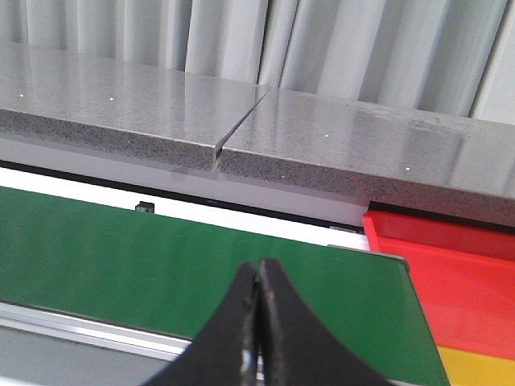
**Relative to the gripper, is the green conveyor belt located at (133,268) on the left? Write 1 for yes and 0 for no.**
1

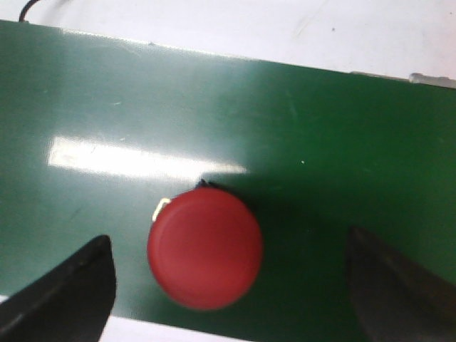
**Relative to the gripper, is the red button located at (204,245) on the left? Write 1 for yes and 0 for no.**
1

